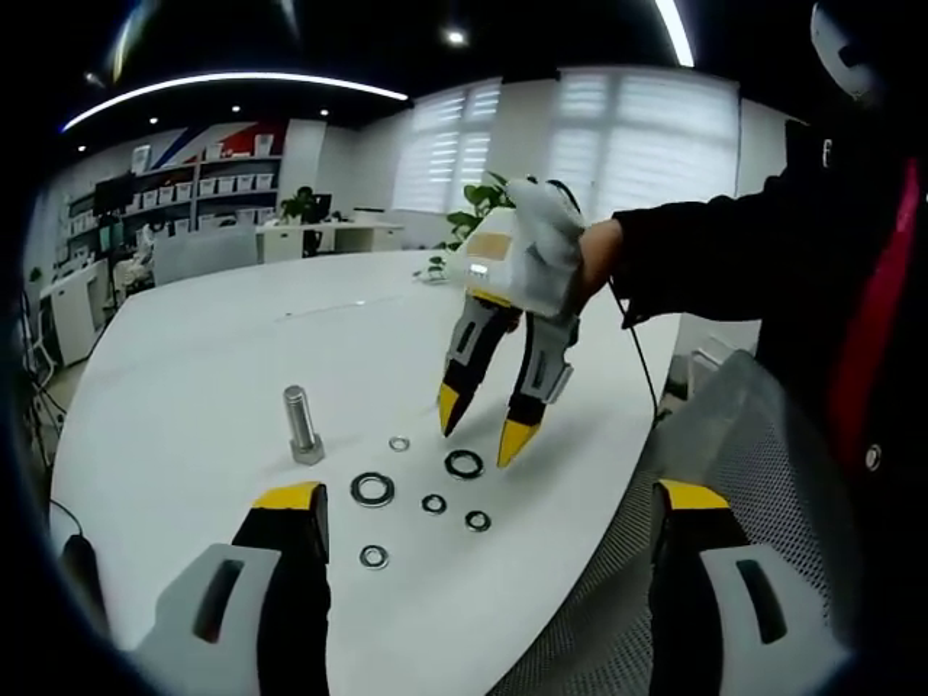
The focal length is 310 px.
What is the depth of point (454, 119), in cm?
315.2
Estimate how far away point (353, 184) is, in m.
4.893
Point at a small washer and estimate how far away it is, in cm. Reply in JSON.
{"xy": [456, 456], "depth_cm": 26.8}
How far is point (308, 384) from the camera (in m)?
0.320
